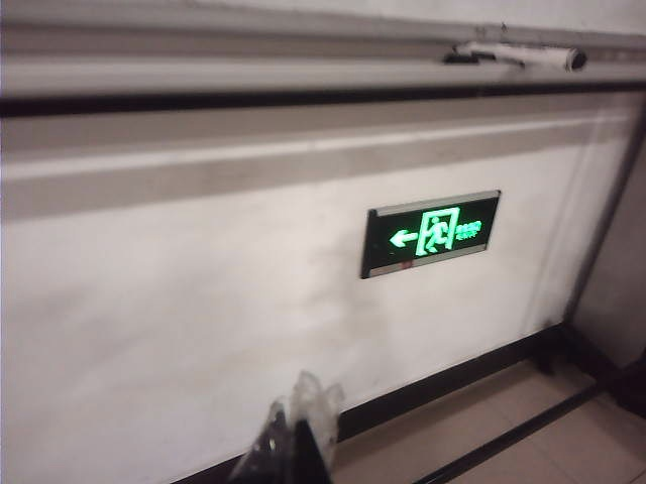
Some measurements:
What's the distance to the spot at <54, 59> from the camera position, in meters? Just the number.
0.286
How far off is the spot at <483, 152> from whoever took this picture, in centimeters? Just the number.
87.7
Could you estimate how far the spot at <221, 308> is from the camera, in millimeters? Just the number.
707
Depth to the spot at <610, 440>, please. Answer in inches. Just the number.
47.1
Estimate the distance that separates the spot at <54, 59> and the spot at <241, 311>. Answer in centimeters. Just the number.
50.2
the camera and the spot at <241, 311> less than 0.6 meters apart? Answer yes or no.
No
